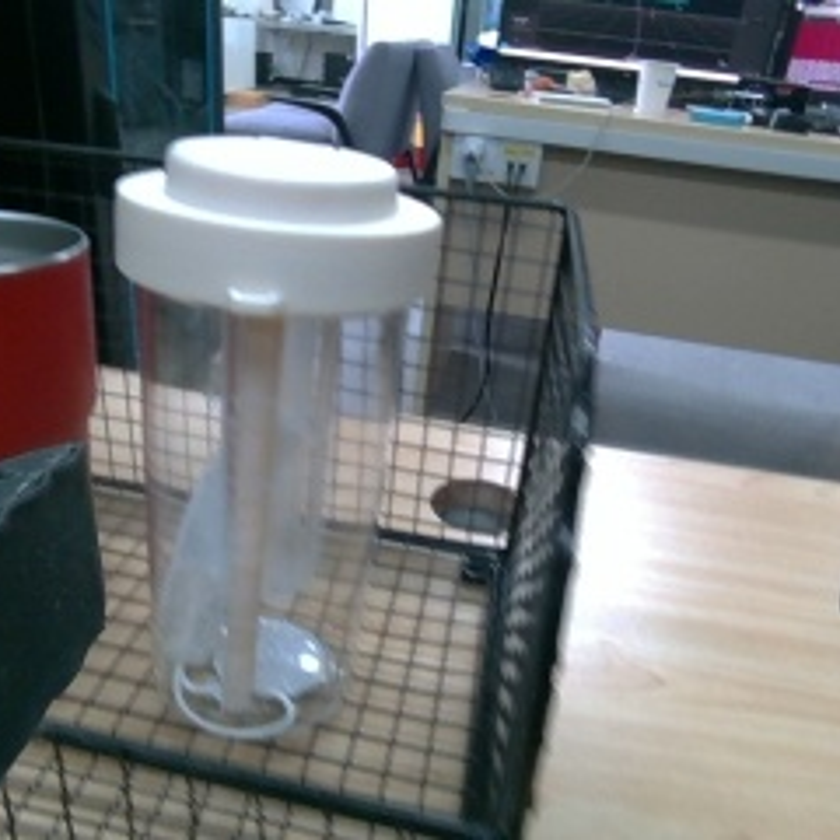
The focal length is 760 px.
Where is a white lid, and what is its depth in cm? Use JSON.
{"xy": [271, 225], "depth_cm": 16.9}
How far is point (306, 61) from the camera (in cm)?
435.3
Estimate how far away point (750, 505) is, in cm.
41.8
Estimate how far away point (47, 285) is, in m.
0.235
